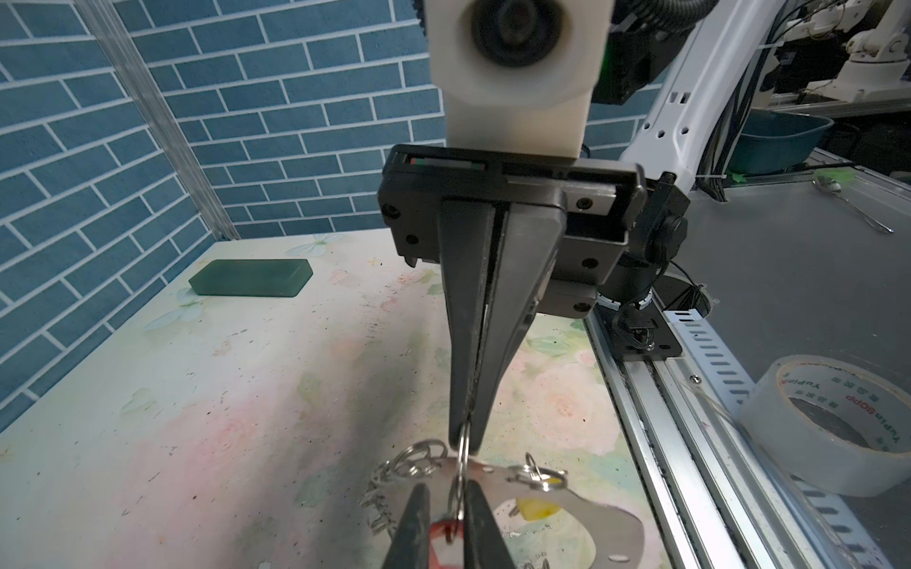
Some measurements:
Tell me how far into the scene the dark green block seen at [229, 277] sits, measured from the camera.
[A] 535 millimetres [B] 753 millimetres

A

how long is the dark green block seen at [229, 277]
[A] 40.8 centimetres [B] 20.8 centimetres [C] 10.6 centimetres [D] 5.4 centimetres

B

